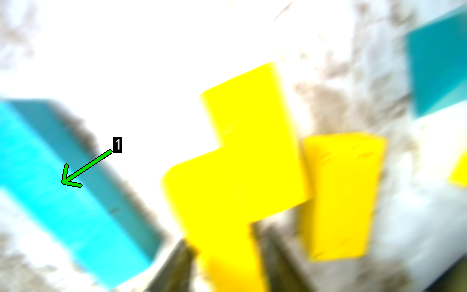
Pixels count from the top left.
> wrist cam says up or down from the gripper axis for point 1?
up
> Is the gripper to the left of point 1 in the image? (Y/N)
N
